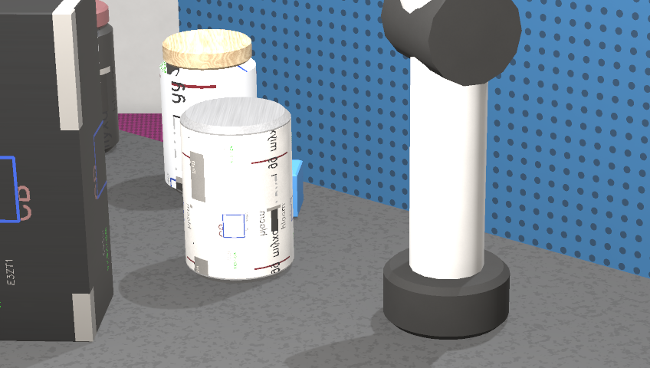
Prompt: Compute the depth of the spot at x=38, y=231 in camera coordinates. (Unit: cm) Leave out the unit.
Response: 97.8

Prompt: Checking: how far is the spot at x=7, y=125 from my camera right now (cm)? Leave out the unit.
Response: 95.6

Prompt: camera to the spot at x=439, y=153 distance pls
(Unit: cm) Leave out the unit.
Response: 97.2

